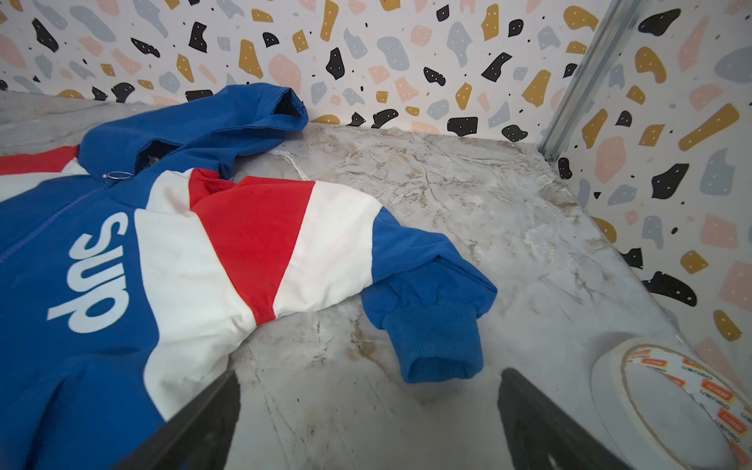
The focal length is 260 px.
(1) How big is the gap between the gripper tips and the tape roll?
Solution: Approx. 24.0 centimetres.
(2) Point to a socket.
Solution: Socket not visible.
